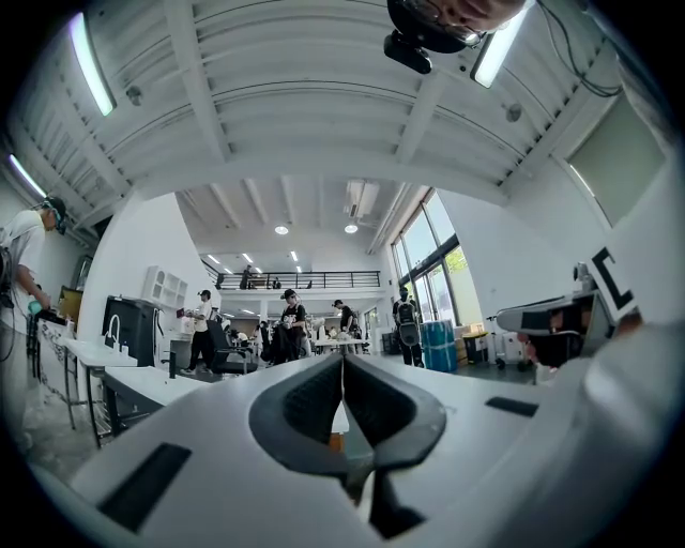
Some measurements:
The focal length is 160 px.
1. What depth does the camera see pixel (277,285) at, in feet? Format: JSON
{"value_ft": 23.7}
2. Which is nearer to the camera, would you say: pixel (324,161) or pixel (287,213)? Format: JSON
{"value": "pixel (324,161)"}
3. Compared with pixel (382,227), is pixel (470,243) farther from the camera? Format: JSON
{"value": false}
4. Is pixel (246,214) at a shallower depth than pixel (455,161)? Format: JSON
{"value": false}
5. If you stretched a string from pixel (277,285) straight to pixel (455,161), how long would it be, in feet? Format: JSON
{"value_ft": 24.5}
